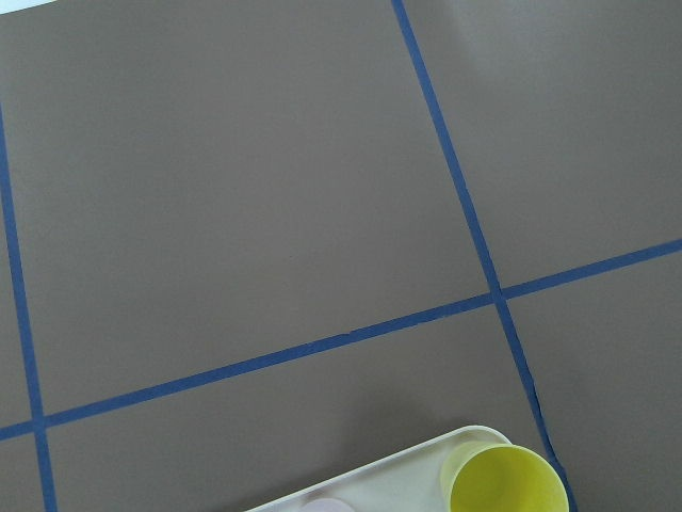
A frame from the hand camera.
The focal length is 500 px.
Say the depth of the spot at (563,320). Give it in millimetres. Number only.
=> 420
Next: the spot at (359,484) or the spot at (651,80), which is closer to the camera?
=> spot at (359,484)
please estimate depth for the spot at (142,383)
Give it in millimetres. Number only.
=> 415
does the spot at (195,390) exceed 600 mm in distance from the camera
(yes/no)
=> No.
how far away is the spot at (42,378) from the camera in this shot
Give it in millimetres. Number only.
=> 417
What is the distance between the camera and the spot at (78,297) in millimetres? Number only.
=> 431
